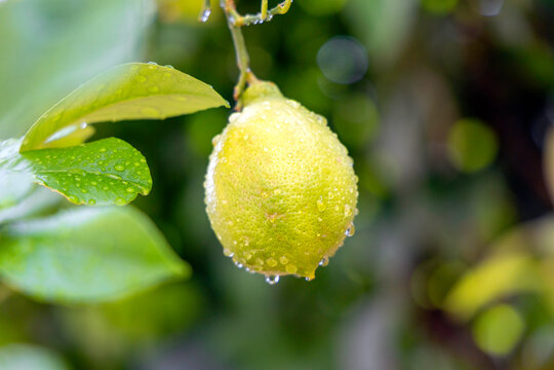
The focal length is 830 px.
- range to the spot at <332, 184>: 354mm
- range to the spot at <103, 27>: 428mm
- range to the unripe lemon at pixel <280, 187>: 349mm
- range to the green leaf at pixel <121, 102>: 332mm
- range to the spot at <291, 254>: 355mm
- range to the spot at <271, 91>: 394mm
